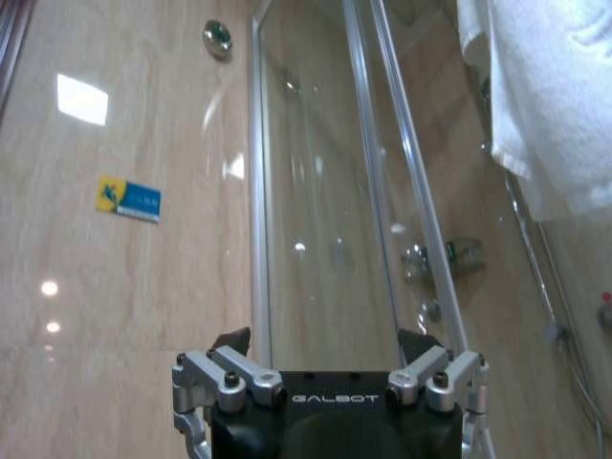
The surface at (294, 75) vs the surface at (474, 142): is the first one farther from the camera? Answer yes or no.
no

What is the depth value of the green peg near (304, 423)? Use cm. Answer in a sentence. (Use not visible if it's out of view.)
not visible

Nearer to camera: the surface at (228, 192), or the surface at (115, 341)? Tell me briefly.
Looks like the surface at (115, 341).

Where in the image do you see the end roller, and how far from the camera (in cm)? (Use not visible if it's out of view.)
not visible

